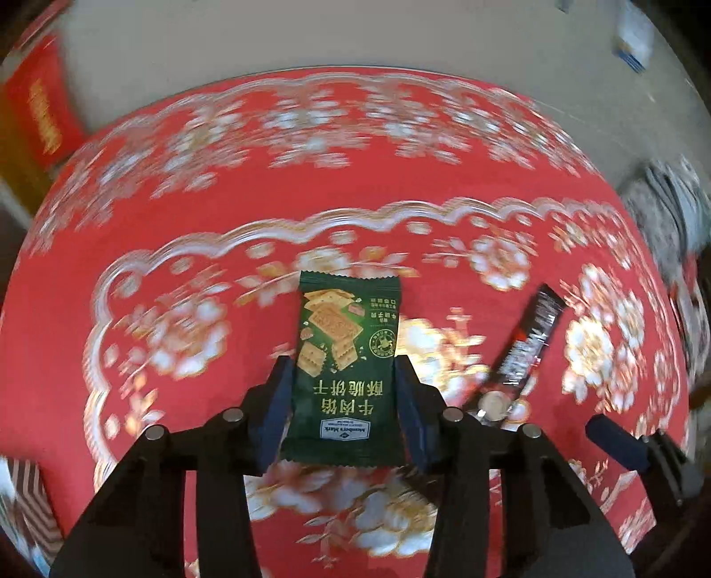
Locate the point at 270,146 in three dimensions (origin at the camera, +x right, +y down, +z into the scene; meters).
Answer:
(-0.060, -0.123, 0.203)

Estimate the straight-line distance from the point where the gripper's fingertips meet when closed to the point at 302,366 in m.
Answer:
0.022

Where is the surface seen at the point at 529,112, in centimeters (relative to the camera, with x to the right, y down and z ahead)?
(31.2, -29.9, 30.2)

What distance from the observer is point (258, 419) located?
0.076m

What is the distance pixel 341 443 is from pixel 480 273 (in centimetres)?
12.7

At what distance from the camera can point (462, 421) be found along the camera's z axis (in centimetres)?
7.1

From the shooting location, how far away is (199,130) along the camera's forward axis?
21.9cm

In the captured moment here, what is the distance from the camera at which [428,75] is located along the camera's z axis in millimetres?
315

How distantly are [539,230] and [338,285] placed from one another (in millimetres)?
177

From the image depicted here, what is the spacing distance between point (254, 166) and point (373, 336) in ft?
0.516

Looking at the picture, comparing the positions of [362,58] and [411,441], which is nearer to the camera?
[411,441]

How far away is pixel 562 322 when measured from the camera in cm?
14.4

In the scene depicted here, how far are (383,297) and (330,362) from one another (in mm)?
42

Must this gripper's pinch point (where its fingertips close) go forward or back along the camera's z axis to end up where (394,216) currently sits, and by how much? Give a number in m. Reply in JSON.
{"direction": "forward", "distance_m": 0.042}

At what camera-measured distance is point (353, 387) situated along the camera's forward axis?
11.2cm

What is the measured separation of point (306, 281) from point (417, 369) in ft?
0.235

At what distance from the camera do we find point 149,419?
0.355 ft

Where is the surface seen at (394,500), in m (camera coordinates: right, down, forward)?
(0.025, 0.099, 0.101)

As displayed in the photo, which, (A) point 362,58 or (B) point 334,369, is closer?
(B) point 334,369

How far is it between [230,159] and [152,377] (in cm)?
17.3

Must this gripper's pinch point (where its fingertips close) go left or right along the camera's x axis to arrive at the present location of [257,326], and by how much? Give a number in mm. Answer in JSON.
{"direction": "left", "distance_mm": 43}

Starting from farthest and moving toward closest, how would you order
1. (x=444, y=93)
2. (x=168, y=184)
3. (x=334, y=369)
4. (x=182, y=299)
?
(x=444, y=93) → (x=168, y=184) → (x=182, y=299) → (x=334, y=369)

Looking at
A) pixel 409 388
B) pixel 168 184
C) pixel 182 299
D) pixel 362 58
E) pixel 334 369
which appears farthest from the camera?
pixel 362 58

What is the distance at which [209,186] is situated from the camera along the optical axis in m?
0.180

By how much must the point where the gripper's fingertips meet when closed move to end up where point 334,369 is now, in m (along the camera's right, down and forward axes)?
(-0.003, -0.001, -0.014)

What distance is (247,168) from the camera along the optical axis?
0.621 ft

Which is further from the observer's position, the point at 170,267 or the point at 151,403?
the point at 170,267
